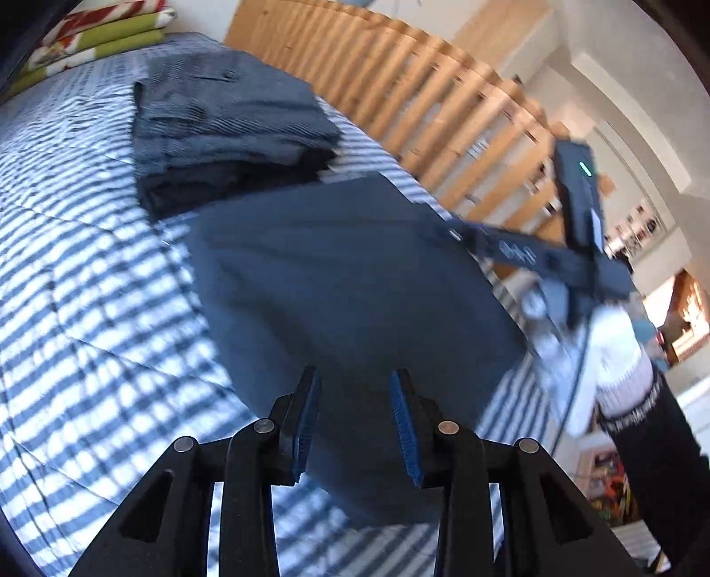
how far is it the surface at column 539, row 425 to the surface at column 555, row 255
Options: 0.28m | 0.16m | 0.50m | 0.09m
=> 0.28m
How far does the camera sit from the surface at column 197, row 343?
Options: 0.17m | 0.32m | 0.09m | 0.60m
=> 0.17m
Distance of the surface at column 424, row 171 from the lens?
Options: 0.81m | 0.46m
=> 0.46m
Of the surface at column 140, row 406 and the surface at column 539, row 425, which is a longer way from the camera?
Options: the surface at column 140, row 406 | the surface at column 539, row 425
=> the surface at column 539, row 425
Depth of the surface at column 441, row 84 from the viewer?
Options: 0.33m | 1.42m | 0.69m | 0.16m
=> 0.33m
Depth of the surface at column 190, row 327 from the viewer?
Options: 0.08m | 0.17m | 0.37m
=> 0.17m
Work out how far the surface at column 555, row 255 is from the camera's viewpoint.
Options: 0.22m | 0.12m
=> 0.12m
